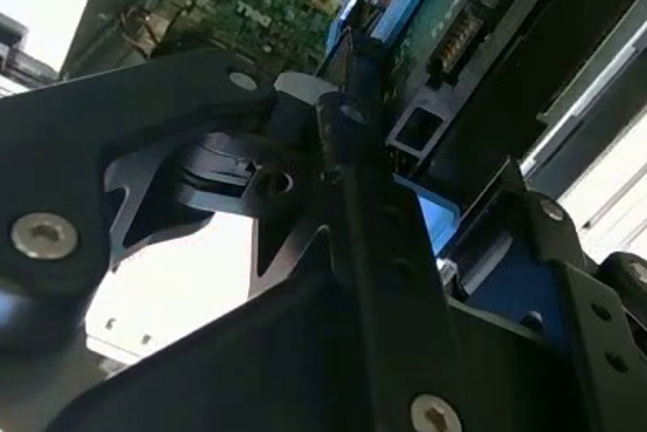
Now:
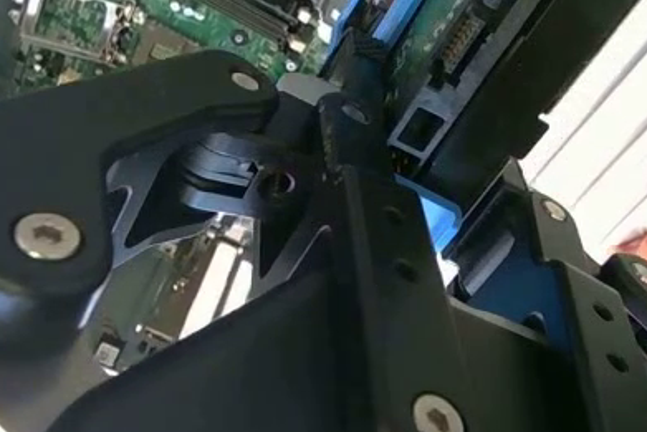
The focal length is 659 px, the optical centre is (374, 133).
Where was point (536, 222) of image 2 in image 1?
on the gripper
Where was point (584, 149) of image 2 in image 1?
out of view
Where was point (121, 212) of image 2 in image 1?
on the gripper
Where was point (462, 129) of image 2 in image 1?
moved
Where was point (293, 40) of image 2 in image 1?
out of view
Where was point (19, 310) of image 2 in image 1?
on the gripper
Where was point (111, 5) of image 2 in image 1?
out of view
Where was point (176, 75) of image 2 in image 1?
on the gripper
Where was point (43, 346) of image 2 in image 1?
on the gripper
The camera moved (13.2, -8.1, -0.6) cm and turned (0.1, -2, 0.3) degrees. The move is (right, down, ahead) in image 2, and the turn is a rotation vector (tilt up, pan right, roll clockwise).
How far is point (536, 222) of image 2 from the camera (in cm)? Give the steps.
In image 1: it moves with the camera, so can't triangulate
Estimated depth ≈ 12.0 cm
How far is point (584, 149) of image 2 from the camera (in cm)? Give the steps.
In image 1: out of view, so can't triangulate
Estimated depth ≈ 48.1 cm
